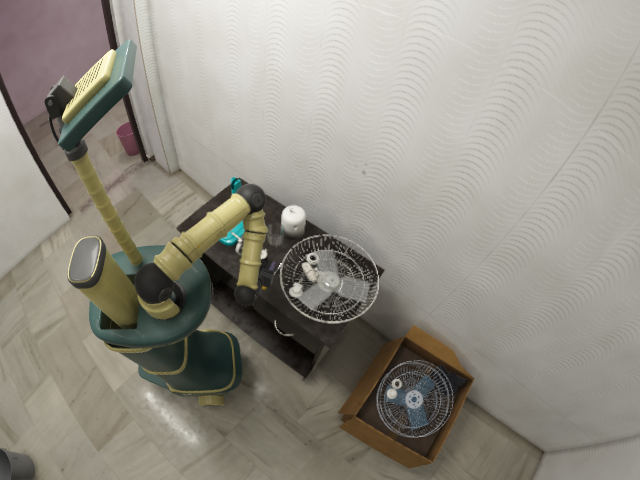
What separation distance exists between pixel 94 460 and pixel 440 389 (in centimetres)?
213.7

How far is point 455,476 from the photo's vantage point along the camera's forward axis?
145.8 centimetres

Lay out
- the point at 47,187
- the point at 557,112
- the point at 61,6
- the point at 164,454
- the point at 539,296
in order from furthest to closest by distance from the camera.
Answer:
the point at 61,6 → the point at 47,187 → the point at 164,454 → the point at 539,296 → the point at 557,112

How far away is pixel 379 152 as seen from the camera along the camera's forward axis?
114.3 centimetres

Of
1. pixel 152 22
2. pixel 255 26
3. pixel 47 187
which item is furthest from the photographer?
pixel 47 187

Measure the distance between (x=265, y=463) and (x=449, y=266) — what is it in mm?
1453

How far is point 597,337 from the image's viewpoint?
33.95 inches

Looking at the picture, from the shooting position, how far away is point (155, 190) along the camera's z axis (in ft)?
8.173

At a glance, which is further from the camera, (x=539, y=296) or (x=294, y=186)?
(x=294, y=186)

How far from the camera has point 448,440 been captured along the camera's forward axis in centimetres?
160.5

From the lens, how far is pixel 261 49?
1.174 m

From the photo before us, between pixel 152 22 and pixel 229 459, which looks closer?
pixel 229 459

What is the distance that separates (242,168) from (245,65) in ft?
2.369

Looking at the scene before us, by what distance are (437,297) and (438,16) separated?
1187 mm

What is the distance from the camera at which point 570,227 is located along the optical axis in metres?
0.769

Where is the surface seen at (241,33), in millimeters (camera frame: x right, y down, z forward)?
(-355, -935, 1178)

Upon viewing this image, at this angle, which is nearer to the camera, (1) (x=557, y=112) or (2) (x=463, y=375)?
(1) (x=557, y=112)

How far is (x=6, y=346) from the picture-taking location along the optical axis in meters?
1.452

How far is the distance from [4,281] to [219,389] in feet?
7.542

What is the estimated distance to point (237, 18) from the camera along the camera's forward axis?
113.0 centimetres

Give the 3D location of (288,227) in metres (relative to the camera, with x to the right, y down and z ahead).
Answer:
(-0.139, -0.055, 1.383)

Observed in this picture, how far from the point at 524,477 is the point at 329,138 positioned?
8.283ft

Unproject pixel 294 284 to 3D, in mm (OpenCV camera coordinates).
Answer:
(-105, 184, 1286)
